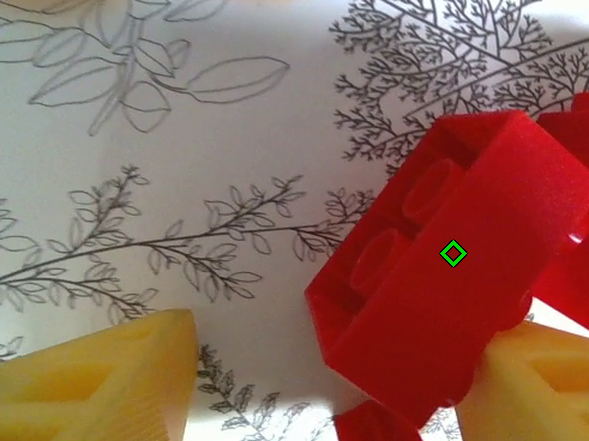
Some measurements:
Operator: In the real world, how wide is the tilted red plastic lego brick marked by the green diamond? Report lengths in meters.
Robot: 0.047 meters
